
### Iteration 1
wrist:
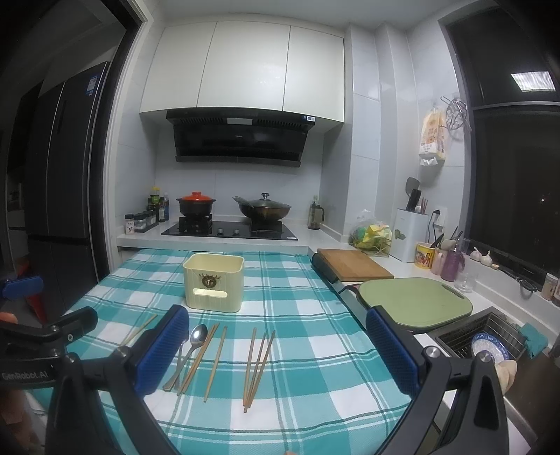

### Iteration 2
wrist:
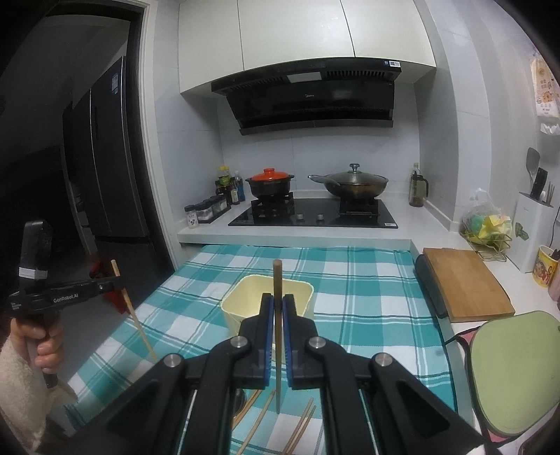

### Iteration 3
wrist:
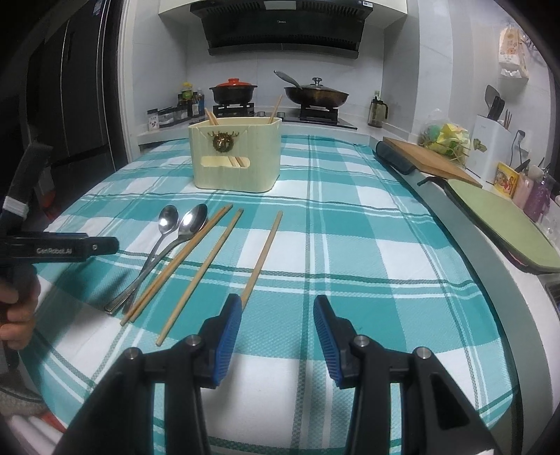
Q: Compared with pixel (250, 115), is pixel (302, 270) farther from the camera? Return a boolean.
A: False
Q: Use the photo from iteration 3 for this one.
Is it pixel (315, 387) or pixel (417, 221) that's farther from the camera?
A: Pixel (417, 221).
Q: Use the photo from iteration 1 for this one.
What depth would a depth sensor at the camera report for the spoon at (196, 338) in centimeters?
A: 41.8 centimetres.
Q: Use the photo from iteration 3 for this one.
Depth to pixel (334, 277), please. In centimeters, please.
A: 22.4 centimetres.
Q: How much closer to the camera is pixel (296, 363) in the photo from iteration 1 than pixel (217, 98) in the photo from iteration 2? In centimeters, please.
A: 76.1 centimetres.
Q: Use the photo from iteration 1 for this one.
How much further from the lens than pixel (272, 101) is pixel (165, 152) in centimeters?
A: 31.2 centimetres.
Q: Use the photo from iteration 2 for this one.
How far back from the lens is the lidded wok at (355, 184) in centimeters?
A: 81.1 centimetres.
